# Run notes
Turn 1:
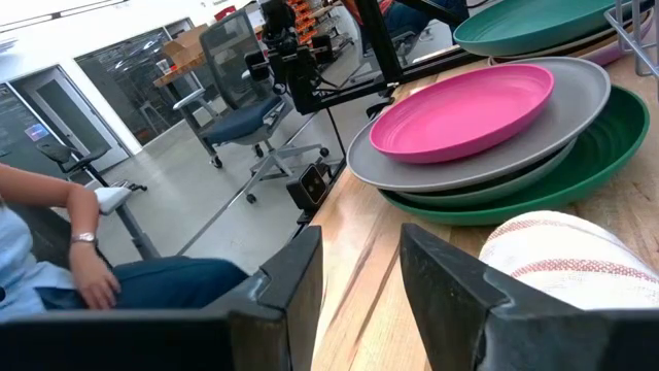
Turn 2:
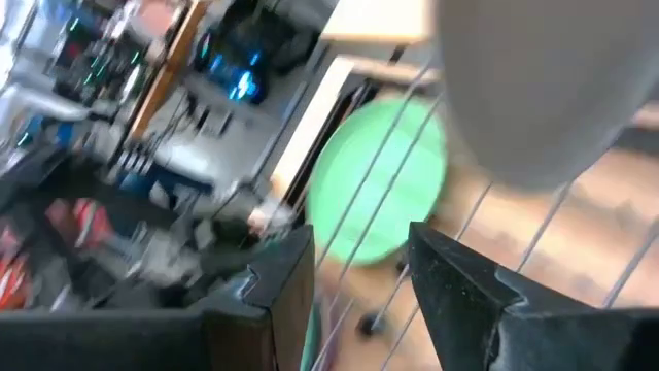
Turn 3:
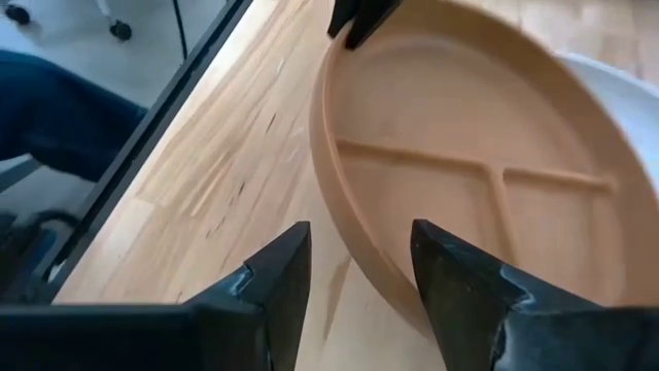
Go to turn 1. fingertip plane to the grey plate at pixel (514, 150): 185 mm.
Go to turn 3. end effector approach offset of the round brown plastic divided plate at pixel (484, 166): 55 mm.
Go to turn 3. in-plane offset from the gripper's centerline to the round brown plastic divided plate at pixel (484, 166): Right: 62 mm, then up: 8 mm.
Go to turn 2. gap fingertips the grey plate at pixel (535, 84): 173 mm.
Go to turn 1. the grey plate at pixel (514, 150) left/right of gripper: Right.
